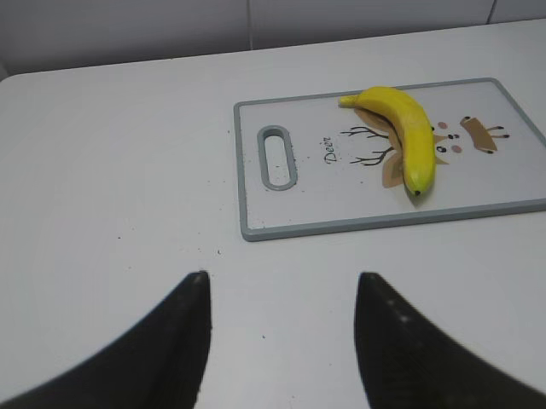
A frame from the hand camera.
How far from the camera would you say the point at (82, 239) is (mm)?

427 mm.

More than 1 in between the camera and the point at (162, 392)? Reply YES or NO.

YES.

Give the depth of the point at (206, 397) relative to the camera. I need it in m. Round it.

0.33 m.

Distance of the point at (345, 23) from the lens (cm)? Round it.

66 cm.

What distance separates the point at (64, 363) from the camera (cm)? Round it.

35 cm.

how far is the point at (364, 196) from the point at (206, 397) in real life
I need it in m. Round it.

0.25 m.

